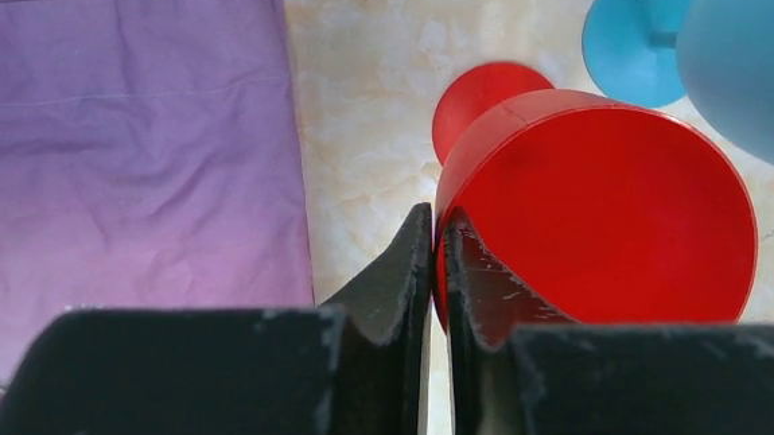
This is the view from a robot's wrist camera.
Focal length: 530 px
1. A hand sweeping in sideways from the right side of the frame would come level with which one first, the red disc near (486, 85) or the red cup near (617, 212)?
the red cup
2. Would it be a mistake to say the red disc is farther from the camera than the red cup?
no
3. Suppose the red cup is centered in the frame; which way should the camera turn to center the red disc instead, left or right?
left
4. If a robot cleared objects in order of distance from the camera, nearest first, would the red cup be cleared before the red disc?
yes
5. Which of the red disc or the red cup survives longer if the picture is cropped downward from its top?
the red cup
